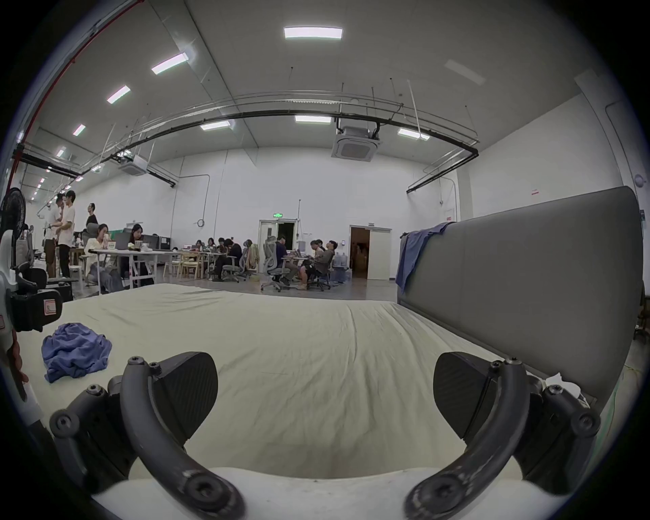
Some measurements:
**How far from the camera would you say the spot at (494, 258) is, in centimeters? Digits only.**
51.4

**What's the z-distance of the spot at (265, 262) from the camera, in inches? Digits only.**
159.7

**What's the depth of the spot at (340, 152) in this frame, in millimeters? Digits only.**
4101

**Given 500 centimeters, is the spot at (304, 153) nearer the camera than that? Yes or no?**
No

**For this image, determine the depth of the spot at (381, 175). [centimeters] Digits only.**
733.5

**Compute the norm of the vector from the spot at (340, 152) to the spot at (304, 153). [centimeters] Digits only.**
378.4

